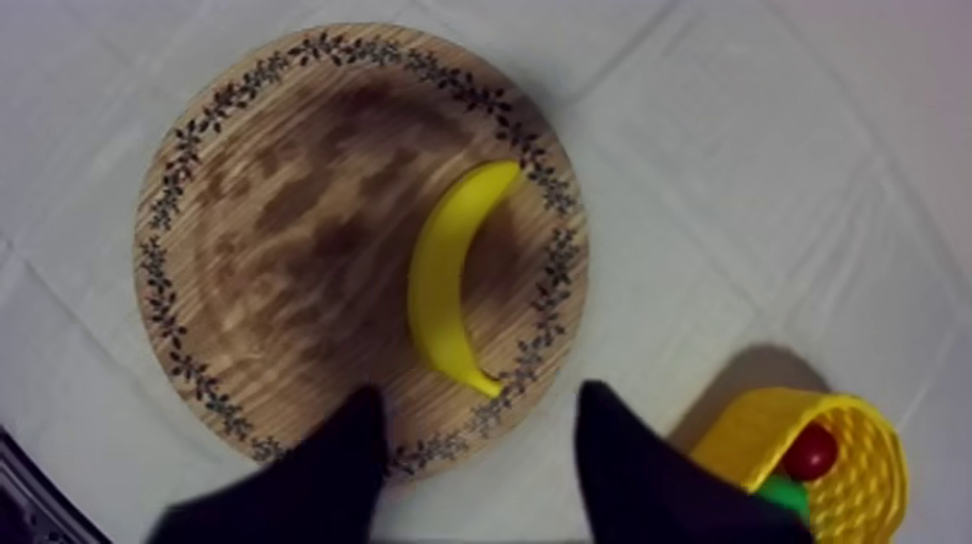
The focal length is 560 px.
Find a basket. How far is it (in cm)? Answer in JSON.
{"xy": [858, 495], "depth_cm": 36.3}
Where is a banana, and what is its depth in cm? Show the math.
Pixel: (470, 198)
Edge pixels: (451, 376), (468, 173)
Apparent size = √((468 − 451)² + (376 − 173)²) = 204 px
True size ≈ 12.2 cm
Depth = focal length × true size ÷ apparent size = 560 × 12.2 ÷ 204 = 33.5 cm
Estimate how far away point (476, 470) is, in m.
0.366
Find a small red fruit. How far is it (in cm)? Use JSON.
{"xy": [812, 453], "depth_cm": 36.8}
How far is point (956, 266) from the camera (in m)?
0.430
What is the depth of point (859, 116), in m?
0.403
